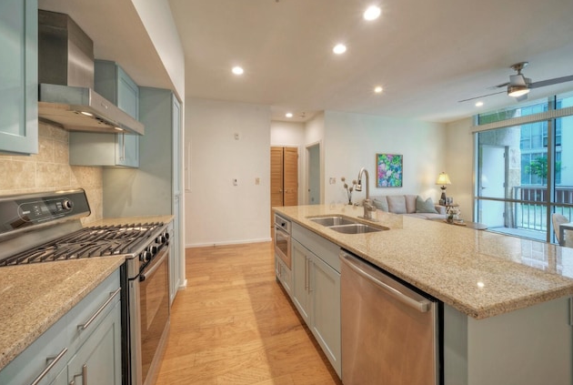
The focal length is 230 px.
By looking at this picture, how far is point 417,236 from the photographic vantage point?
4.62ft

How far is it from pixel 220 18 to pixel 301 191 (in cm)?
442

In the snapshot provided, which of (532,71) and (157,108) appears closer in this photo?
(157,108)

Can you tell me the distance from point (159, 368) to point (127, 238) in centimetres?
90

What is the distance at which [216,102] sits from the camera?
167 inches

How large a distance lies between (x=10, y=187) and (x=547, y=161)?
6846 millimetres

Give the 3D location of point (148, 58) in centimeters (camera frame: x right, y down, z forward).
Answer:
(-101, -98, 167)

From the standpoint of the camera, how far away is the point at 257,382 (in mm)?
1405

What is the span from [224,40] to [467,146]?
19.2 feet

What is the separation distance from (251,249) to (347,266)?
3045 mm

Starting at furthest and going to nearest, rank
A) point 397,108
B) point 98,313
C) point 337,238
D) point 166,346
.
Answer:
point 397,108 > point 166,346 > point 337,238 > point 98,313

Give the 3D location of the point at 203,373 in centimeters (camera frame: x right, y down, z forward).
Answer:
(-53, 116, 147)

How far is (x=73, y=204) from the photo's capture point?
4.93 ft

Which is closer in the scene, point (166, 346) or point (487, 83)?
point (166, 346)

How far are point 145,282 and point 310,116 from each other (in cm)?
506

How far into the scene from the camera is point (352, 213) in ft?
7.43

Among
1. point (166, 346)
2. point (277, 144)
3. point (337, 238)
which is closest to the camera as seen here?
point (337, 238)

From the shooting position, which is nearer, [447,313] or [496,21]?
[447,313]

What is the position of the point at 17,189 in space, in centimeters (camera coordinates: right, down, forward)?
(-146, -1, 125)

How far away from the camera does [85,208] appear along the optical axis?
1618 millimetres

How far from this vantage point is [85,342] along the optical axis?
0.80m

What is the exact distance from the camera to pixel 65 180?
5.30 feet

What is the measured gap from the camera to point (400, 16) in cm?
207
